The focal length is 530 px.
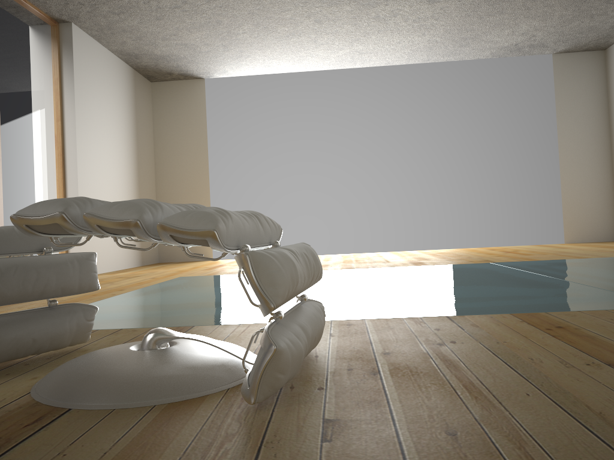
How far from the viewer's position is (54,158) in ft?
16.3

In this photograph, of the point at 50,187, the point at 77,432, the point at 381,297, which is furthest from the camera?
the point at 50,187

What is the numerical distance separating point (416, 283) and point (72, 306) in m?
1.94

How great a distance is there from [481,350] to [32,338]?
1222mm

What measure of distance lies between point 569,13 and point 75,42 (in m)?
5.01

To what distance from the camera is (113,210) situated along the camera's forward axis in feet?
3.49

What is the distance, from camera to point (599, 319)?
171 cm

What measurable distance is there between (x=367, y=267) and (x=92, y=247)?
278cm

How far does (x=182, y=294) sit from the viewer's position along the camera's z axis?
3.09 meters

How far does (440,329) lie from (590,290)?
1.11 metres

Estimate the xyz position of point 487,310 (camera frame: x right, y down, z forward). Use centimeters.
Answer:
(68, 36, 199)

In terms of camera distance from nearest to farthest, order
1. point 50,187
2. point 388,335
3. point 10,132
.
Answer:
point 388,335 → point 10,132 → point 50,187

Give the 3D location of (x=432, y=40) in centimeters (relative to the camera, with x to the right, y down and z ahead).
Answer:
(145, -200, 612)

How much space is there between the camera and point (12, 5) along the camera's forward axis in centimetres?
443

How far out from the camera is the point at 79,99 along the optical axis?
5.17 m

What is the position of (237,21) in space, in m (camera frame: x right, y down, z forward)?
(-0.69, -1.92, 5.28)

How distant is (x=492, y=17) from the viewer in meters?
5.53

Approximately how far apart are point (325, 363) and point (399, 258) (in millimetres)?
4221

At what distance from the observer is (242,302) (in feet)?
8.52

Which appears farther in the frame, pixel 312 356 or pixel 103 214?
pixel 312 356

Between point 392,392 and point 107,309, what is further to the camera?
point 107,309

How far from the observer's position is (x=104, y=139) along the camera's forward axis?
567cm

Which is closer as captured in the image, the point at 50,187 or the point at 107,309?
the point at 107,309
